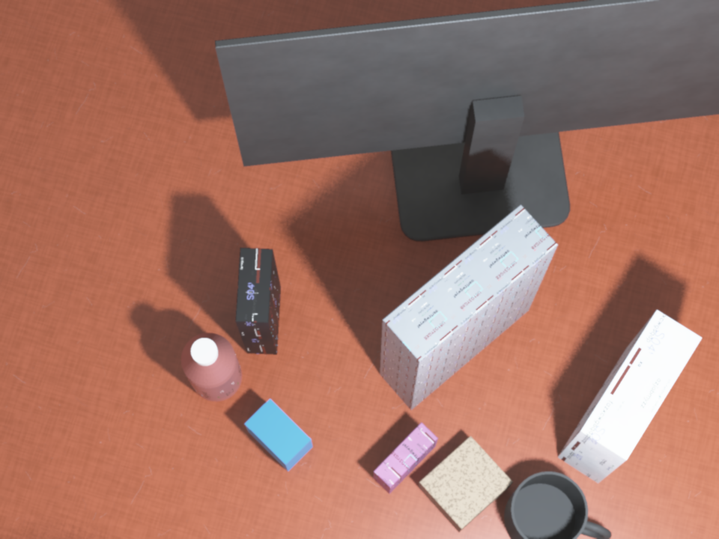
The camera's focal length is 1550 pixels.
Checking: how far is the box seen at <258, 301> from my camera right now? 1.78 metres
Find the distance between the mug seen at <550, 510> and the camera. 1.90 metres
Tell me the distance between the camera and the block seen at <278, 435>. 1.86 metres
